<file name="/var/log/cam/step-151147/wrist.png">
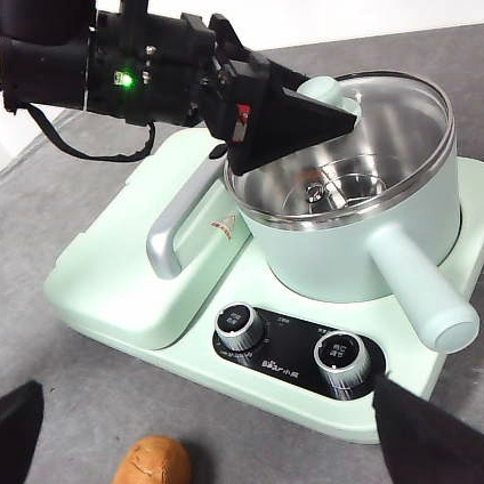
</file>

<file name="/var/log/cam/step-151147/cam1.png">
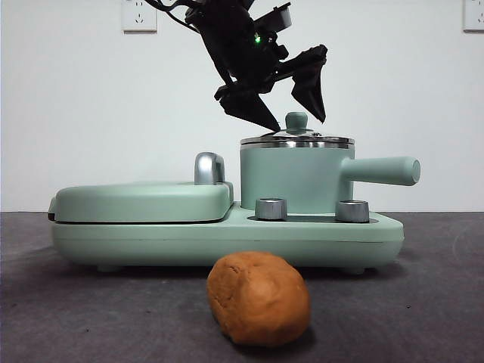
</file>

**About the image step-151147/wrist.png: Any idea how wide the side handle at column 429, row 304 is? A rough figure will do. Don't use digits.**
Three centimetres

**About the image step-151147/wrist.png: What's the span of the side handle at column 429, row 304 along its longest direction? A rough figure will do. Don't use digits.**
Nine centimetres

